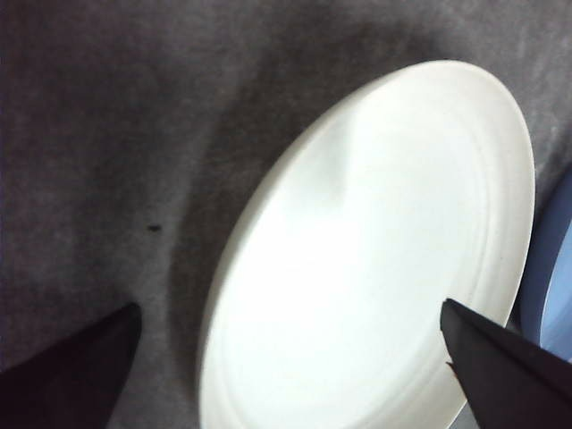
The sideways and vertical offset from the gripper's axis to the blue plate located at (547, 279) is 0.173 m right and 0.068 m down.
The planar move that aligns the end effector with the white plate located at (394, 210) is 0.047 m right and 0.007 m up.
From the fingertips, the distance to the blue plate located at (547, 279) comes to 0.233 m.
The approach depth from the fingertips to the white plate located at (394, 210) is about 0.073 m.
